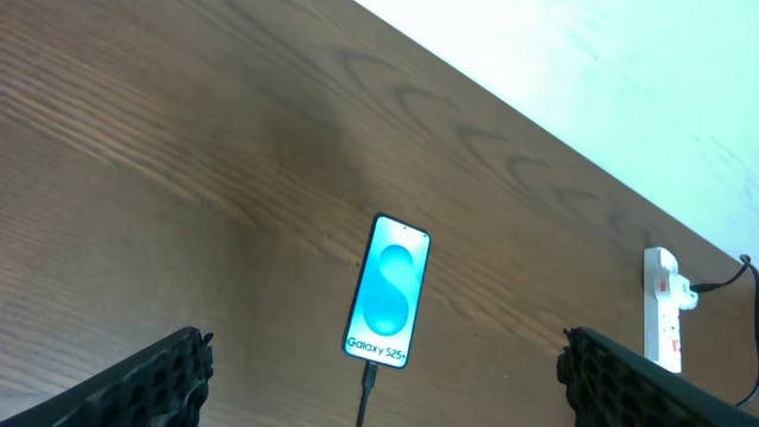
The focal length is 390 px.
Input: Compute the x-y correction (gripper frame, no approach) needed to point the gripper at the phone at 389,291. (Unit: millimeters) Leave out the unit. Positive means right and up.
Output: 8, -190
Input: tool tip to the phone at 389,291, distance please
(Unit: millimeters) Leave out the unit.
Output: 331
